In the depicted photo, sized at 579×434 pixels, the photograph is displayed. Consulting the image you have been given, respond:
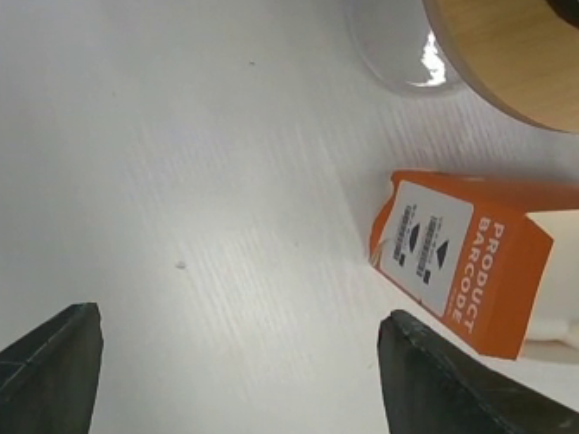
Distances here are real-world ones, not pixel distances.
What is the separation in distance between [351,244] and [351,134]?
5.8 cm

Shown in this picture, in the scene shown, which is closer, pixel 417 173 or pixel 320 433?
pixel 417 173

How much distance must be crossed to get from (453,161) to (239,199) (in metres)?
0.116

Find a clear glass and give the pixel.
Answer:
(396,25)

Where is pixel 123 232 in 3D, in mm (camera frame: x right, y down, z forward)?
(-84, 8, 335)

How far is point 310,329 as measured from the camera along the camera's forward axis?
36.5cm

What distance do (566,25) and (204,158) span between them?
183 mm

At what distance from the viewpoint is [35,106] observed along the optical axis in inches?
12.47

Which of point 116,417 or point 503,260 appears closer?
point 503,260

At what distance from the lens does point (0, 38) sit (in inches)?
12.14

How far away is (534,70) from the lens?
0.210m

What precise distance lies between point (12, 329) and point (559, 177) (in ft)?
0.988

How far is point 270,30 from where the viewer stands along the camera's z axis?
335mm

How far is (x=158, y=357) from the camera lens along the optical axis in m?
0.349

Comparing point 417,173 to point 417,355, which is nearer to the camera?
point 417,355

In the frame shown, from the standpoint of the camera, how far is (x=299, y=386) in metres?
0.369

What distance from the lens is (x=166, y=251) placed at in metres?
0.341

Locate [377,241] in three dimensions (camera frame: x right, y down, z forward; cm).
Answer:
(4.5, 1.3, 35.6)
